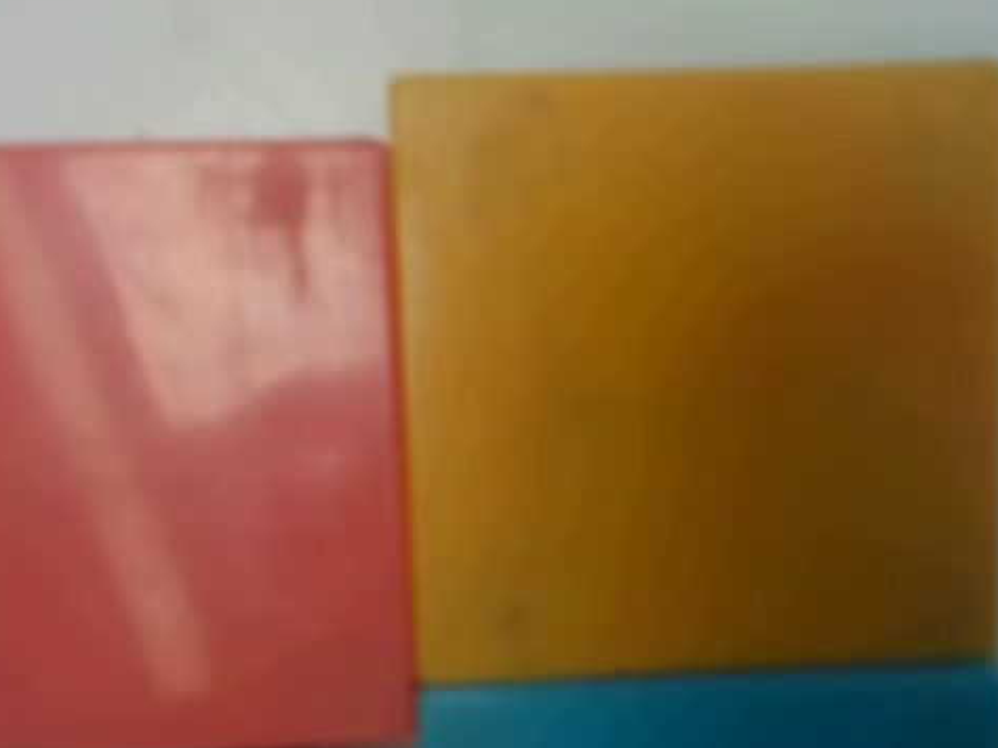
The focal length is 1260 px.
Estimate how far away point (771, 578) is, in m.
0.092
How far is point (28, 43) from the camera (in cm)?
11.6
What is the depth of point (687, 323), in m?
0.090
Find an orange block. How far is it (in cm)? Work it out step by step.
Position in the image: (702, 327)
Opposite edges: (699, 73), (714, 669)
Size in pixels = √((714 - 699)² + (669 - 73)²) = 596 px
True size ≈ 4.3 cm
Distance from the camera = focal length · true size / size in pixels = 1260 · 4.3 / 596 = 9.1 cm
